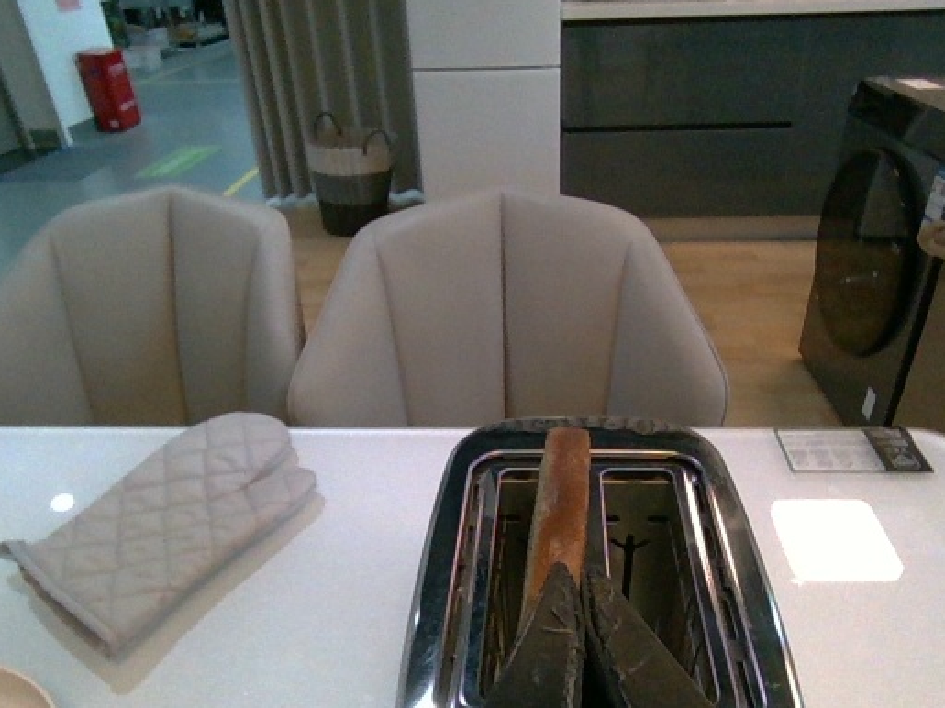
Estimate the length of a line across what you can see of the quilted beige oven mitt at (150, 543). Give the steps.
Physical span ≈ 24.1 cm
Edge pixels: (56, 602), (296, 452)
Span in pixels = √((296 − 56)² + (602 − 452)²) = 283 px
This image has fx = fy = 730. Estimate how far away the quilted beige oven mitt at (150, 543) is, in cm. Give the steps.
Distance from the camera = focal length × physical span ÷ span in pixels = 730 × 24.1 ÷ 283 = 62.2 cm
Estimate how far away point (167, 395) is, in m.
0.987
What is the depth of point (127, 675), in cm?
50.4
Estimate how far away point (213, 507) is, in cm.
61.2
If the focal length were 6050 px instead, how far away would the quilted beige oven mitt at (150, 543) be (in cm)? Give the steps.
Distance from the camera = focal length × physical span ÷ span in pixels = 6050 × 24.1 ÷ 283 = 515.2 cm
